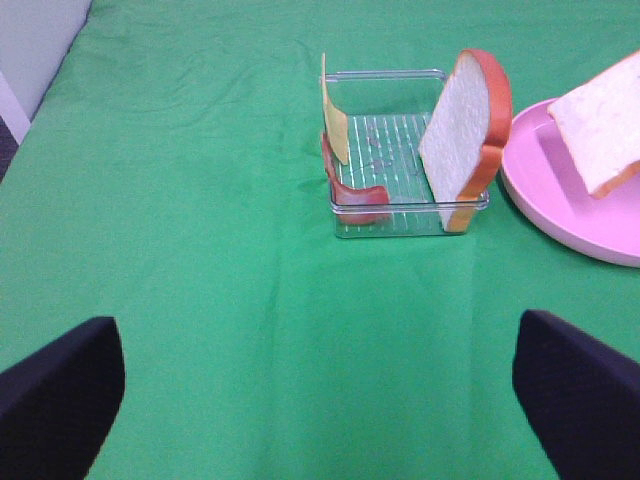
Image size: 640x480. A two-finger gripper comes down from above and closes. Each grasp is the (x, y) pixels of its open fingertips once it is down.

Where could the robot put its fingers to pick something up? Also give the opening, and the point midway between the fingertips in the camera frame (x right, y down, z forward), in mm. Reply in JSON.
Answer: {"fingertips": [[440, 89], [516, 96]], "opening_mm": 61, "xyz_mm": [131, -102, 405]}

